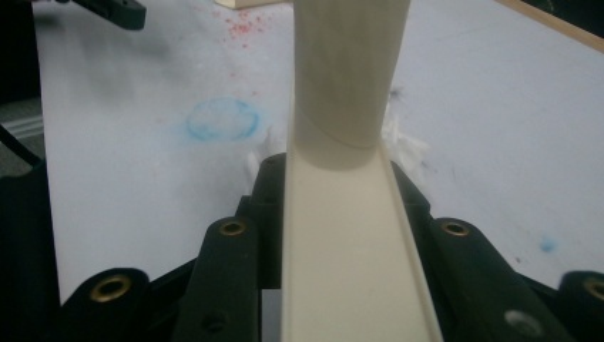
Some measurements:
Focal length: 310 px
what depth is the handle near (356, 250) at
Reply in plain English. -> The z-distance from the camera to the handle near (356, 250) is 7.2 cm.
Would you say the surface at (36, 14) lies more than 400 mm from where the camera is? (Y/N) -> N
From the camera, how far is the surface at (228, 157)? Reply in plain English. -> In this image, the depth of the surface at (228, 157) is roughly 19.2 cm.
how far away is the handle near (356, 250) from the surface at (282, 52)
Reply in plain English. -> A straight line from the surface at (282, 52) to the handle near (356, 250) would be 23.8 cm long.
